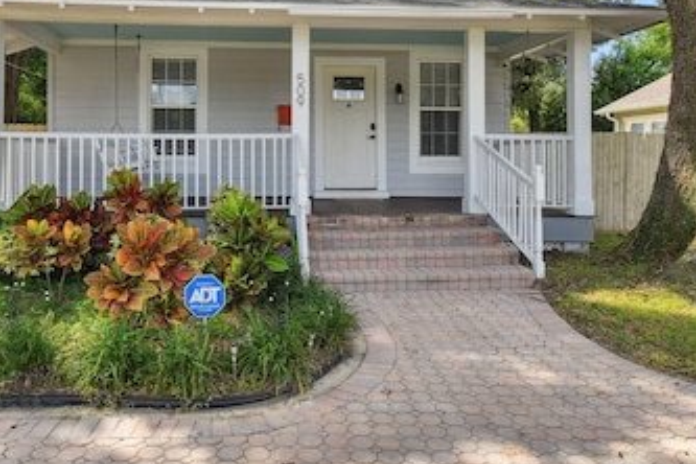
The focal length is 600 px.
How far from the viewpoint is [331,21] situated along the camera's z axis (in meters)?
7.06

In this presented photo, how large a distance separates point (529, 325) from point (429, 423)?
2104 mm

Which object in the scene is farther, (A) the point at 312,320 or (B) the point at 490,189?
(B) the point at 490,189

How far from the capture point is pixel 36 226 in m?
4.50

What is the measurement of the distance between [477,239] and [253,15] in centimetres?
368

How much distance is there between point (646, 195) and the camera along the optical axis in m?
10.1

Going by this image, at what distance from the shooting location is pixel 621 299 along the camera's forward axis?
19.2ft

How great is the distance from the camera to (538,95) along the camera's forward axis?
2321cm

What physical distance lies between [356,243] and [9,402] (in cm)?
405

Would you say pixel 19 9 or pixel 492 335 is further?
pixel 19 9

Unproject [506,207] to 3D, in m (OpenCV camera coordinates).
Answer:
(1.75, -0.31, 6.89)

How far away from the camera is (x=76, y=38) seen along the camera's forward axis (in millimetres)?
8309

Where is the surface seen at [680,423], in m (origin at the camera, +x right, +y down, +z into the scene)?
(1.81, 1.02, 3.65)

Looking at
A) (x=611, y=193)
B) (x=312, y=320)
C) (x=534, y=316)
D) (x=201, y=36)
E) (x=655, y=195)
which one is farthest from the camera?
(x=611, y=193)

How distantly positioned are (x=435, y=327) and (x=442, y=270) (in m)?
1.41

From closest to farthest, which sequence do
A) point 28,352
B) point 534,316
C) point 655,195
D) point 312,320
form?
point 28,352 < point 312,320 < point 534,316 < point 655,195

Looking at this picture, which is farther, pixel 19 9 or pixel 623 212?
pixel 623 212

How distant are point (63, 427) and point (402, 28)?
19.2ft

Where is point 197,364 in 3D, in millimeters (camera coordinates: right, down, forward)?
(-902, 763, 3615)

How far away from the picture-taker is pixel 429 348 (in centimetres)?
470

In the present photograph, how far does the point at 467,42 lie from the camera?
7.39 meters

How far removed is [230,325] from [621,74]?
87.0 ft

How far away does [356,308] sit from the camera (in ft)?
18.3
